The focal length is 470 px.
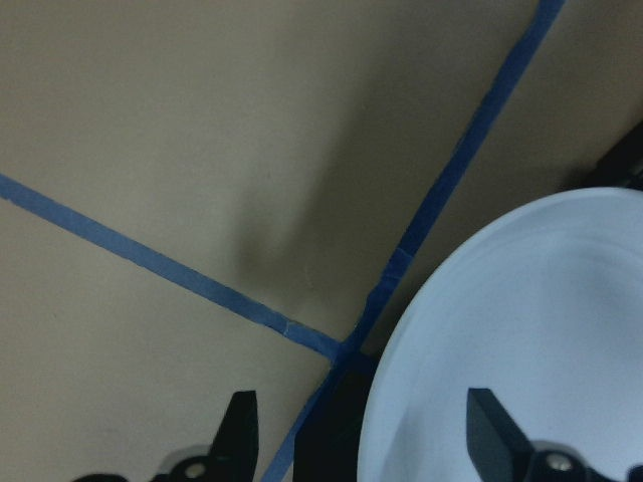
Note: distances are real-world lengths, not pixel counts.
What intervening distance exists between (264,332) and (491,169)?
5.07 inches

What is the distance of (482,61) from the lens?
199 millimetres

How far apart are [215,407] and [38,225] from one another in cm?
11.7

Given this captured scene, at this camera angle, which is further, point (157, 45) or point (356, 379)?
point (356, 379)

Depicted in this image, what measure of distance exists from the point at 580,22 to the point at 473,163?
73 mm

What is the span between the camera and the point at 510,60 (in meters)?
0.200

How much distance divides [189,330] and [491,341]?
137mm

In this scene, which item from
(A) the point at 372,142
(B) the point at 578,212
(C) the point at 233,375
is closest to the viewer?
(B) the point at 578,212

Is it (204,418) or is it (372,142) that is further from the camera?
(204,418)

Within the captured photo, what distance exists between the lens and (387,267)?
0.217 metres

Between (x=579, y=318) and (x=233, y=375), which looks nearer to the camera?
(x=579, y=318)

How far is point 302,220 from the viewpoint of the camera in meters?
0.211

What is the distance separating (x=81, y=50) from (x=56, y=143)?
0.040 metres

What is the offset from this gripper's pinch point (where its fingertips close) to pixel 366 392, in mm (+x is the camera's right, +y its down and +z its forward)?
(8, 16, 68)

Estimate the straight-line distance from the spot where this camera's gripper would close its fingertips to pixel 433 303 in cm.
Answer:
5.2

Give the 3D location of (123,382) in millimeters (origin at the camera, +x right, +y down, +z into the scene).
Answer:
(-97, 67, 224)

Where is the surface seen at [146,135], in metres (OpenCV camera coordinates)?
(-0.077, -0.046, 0.201)

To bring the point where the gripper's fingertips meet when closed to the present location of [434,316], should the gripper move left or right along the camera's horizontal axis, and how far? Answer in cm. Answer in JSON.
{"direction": "right", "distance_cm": 3.3}

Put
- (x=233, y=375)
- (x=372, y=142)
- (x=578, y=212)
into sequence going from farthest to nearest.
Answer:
(x=233, y=375), (x=372, y=142), (x=578, y=212)

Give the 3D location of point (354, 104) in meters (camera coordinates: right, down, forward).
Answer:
(0.013, -0.060, 0.201)

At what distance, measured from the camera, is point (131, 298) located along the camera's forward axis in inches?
8.48

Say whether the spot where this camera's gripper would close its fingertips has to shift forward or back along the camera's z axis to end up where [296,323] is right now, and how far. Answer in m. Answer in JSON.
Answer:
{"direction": "forward", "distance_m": 0.061}

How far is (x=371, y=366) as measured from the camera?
227 millimetres

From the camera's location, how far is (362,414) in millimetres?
231

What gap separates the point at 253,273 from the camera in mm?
215

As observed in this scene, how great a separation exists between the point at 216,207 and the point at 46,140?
77 mm

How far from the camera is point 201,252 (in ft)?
0.696
